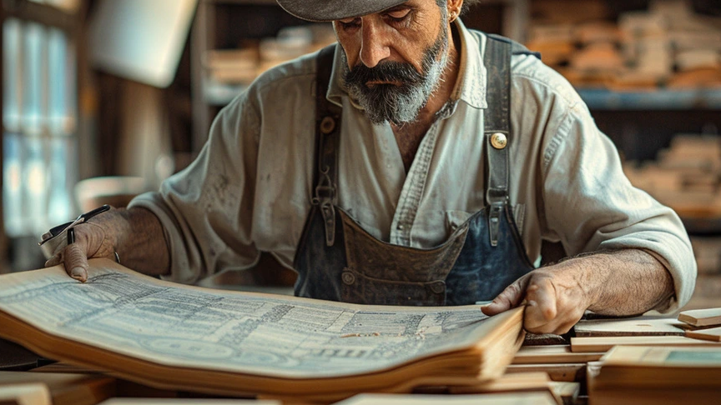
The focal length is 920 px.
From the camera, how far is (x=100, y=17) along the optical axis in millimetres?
5422

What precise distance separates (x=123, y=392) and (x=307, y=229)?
0.98 m

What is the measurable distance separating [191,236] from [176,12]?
364 cm

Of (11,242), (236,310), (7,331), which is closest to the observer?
(7,331)

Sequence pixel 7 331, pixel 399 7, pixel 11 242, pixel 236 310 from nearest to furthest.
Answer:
pixel 7 331
pixel 236 310
pixel 399 7
pixel 11 242

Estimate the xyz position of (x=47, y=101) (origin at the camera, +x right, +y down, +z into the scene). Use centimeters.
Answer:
(-165, -54, 499)

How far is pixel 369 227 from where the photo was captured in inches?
87.6

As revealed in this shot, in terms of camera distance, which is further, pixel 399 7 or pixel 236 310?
pixel 399 7

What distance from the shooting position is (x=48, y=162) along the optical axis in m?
5.01

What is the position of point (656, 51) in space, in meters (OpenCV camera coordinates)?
(1.54, -0.79, 4.72)

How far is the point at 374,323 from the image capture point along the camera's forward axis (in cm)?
153

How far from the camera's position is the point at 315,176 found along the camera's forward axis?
226 cm

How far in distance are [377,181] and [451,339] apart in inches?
37.7

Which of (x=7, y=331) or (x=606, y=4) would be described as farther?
(x=606, y=4)

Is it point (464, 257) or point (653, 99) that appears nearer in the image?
point (464, 257)

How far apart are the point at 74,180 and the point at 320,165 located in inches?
135

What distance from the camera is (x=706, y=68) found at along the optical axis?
15.4 ft

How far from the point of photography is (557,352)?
1.42m

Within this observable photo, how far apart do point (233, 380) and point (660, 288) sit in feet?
3.15

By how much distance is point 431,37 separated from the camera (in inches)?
81.6

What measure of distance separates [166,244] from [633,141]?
3.64 m

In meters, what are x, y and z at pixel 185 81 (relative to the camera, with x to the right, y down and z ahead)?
(-1.08, -0.76, 5.79)

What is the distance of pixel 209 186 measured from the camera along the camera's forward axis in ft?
7.52
